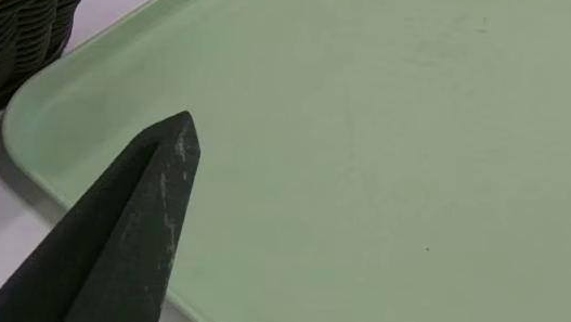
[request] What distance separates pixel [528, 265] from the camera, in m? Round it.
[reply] Approx. 0.29 meters.
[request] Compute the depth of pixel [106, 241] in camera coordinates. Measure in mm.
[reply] Approx. 94 millimeters.
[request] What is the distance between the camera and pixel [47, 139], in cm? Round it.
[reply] Approx. 33 centimeters.
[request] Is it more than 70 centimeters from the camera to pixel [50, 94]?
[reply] No.
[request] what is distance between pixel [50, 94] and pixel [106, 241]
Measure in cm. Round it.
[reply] Approx. 26 centimeters.
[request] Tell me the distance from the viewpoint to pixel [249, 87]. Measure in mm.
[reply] Approx. 346 millimeters.
